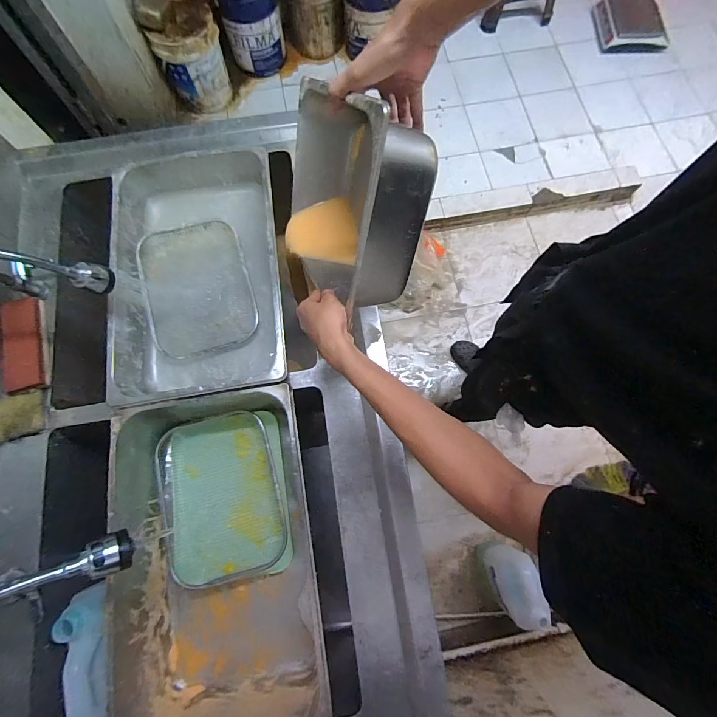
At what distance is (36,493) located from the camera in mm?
677

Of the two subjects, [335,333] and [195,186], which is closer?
[335,333]

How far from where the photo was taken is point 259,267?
0.808m

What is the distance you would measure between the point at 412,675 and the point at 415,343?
3.916 feet

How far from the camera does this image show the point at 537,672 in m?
1.012

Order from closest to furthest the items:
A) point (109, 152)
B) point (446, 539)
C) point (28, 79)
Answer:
point (109, 152) → point (446, 539) → point (28, 79)

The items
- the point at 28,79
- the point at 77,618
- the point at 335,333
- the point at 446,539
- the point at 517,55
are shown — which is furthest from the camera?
the point at 517,55

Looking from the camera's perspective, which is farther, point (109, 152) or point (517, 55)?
point (517, 55)

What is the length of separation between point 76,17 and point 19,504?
183.5 cm

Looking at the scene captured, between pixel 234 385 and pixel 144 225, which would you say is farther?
pixel 144 225

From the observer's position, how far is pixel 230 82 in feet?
6.413

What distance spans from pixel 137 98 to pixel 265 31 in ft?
2.418

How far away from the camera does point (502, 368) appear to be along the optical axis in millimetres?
589

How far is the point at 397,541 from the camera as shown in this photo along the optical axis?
594 mm

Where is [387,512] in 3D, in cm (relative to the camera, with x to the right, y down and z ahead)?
(4.9, 25.7, 61.0)

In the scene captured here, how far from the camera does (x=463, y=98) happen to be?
6.494 ft

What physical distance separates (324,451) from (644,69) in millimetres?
2671

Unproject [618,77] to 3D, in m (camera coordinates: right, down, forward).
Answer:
(1.417, -1.529, 1.988)

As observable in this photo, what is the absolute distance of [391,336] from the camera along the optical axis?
1.605m

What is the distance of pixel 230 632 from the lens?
2.370 feet

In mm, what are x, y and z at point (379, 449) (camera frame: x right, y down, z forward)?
(36, 158, 635)

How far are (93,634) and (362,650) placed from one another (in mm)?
427

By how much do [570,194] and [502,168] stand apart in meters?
0.349
